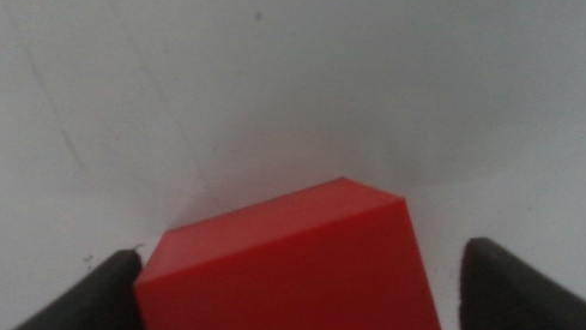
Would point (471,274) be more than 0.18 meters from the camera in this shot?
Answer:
Nope.
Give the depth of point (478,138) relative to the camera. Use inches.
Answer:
It's 6.2 inches away.
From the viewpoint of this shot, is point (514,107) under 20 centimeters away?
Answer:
Yep.
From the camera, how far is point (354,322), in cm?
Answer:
About 10.1 centimeters.
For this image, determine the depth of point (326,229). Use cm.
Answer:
It's about 10.0 centimeters away.
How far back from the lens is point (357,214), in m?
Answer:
Looks like 0.101 meters.
